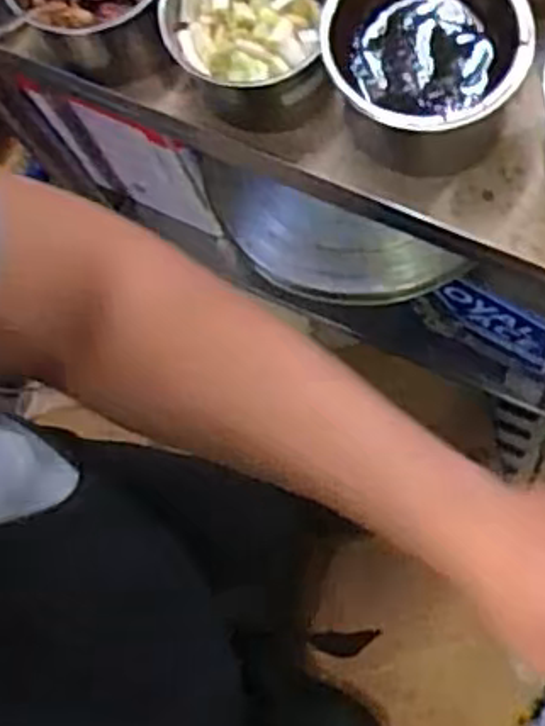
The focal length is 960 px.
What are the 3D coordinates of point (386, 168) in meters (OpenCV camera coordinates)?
(0.096, -0.164, 0.799)

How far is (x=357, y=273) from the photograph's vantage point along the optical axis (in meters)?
0.931

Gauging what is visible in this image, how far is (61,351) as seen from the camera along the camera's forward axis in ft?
1.425

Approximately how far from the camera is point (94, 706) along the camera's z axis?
13.45 inches

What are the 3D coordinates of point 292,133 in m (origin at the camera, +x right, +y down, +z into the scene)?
(0.018, -0.194, 0.805)

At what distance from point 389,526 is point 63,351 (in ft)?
0.565

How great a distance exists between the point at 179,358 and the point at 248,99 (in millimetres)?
401

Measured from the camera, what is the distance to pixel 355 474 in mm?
461

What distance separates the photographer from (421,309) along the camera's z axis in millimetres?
1150

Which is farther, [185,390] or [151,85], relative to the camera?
[151,85]

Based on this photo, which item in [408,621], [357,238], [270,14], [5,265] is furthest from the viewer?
[408,621]

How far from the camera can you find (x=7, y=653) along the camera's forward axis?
1.021 ft

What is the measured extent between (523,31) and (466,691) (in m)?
0.986

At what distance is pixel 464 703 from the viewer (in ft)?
4.462

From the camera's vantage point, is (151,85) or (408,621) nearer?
(151,85)

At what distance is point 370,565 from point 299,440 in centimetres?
102.0

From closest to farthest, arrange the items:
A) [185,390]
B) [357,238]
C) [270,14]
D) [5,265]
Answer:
[5,265] < [185,390] < [270,14] < [357,238]

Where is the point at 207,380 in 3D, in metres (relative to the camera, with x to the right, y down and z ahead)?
(-0.028, 0.008, 0.446)

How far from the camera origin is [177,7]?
0.773 metres

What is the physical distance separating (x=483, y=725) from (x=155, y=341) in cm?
110.2

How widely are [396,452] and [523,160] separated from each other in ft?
1.273

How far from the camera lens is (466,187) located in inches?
30.66

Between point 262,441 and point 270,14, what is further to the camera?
point 270,14
